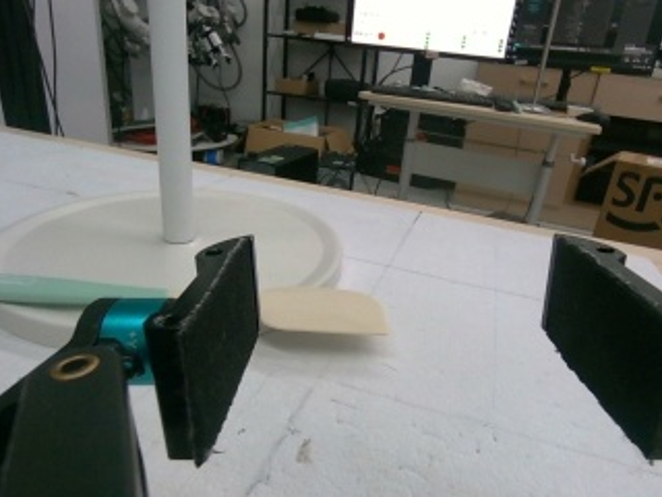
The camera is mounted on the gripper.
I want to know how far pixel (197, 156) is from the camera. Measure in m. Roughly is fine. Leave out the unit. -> 3.0
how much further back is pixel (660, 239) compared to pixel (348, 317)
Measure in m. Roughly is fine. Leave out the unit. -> 1.2
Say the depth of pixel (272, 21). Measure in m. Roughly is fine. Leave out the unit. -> 3.2
